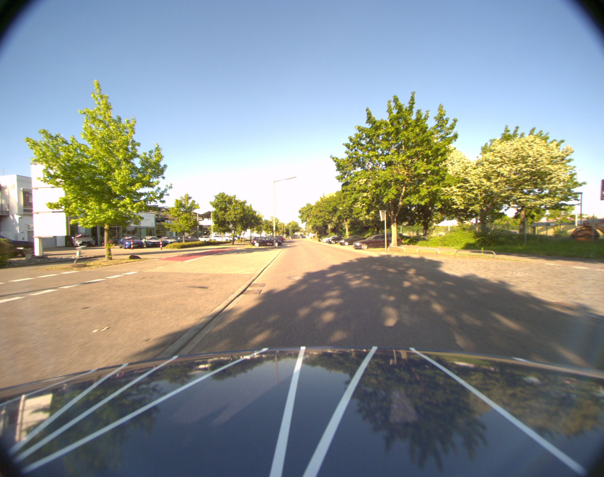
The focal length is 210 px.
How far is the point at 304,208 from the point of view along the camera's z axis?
72153 mm

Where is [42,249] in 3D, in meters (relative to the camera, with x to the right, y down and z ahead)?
(-15.81, 0.51, 12.86)

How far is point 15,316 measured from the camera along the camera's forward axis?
172 inches

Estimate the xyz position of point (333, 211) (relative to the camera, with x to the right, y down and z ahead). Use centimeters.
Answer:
(511, -488, 3558)

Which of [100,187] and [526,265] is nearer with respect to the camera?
[526,265]

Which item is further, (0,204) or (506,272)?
(0,204)

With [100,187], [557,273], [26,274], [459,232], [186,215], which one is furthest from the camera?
[186,215]

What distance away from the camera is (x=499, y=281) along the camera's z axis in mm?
7361

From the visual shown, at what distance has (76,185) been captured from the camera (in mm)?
9588

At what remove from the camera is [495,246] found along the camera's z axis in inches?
652

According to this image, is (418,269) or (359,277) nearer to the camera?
(359,277)

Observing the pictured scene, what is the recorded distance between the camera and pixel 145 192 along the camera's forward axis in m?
11.5

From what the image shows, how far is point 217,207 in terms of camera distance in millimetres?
33882

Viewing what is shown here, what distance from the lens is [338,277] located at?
833cm

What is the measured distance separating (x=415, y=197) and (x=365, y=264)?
960cm

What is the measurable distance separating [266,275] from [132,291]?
444 cm

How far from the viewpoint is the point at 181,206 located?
86.8 feet

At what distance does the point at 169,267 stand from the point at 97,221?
4105 mm

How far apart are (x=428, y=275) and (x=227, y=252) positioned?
17036 mm

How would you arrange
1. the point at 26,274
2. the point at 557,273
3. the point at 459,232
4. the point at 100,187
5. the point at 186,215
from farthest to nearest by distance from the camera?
the point at 186,215, the point at 459,232, the point at 100,187, the point at 26,274, the point at 557,273

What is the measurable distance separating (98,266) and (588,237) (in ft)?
97.4

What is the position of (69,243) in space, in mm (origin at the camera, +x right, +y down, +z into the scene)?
(-36072, 417, 32739)

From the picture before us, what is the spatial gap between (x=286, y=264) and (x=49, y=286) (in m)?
8.83
